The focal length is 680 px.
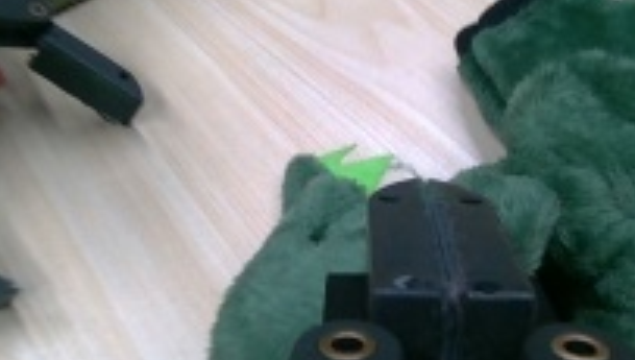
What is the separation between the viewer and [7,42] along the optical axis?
24.9 cm

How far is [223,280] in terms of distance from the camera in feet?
0.717

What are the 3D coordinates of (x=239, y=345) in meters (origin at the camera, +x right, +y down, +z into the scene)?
(-0.016, 0.035, 0.146)

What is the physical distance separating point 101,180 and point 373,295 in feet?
0.650

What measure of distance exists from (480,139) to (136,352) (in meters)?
0.132

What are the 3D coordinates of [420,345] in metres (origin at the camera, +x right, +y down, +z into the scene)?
(0.012, 0.019, 0.076)

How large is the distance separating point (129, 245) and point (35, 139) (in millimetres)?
73

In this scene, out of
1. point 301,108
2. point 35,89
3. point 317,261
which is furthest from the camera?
point 35,89

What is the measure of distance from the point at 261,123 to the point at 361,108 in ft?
0.125

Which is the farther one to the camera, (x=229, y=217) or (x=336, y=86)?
(x=336, y=86)

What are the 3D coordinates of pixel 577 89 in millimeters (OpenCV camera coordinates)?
(72, -25, 185)

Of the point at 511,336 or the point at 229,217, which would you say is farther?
the point at 229,217

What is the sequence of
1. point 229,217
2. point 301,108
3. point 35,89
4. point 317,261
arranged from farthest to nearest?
point 35,89
point 301,108
point 229,217
point 317,261

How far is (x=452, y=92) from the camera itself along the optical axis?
0.820 feet

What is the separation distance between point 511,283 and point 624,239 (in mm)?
98

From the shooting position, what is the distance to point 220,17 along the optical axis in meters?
0.301

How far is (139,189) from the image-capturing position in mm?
248

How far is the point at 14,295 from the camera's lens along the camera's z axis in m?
0.216

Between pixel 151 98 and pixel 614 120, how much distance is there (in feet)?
0.582

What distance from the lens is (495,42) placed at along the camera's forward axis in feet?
0.721

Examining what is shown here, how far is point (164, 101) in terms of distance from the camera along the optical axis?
0.274m

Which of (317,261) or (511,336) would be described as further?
(317,261)

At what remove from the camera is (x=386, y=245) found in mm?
86
